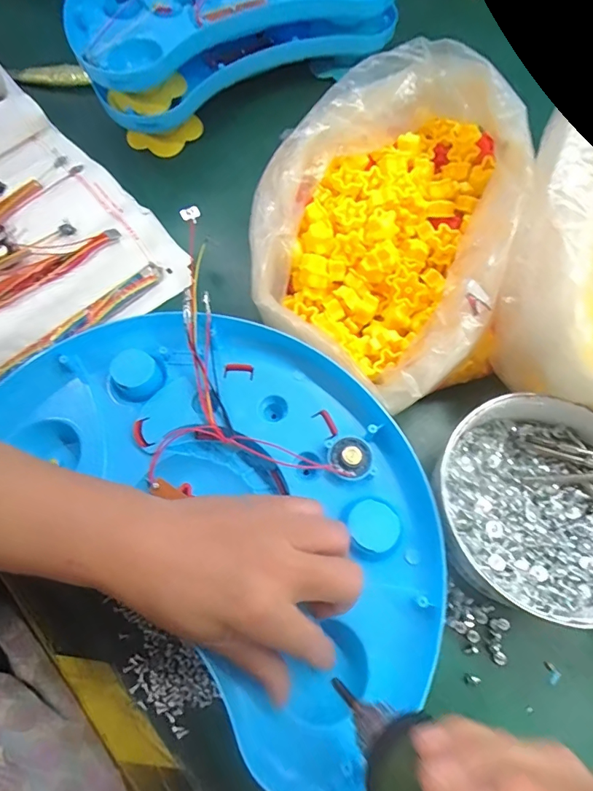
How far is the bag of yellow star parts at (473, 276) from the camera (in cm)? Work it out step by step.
Edges: (397, 46), (395, 415)
True size ≈ 29.0 cm
Size in pixels = √((397 − 395)² + (415 − 46)²) = 369 px
Focal length ≈ 430 px
Distance from the camera = focal length × true size ÷ size in pixels = 430 × 29.0 ÷ 369 = 33.8 cm
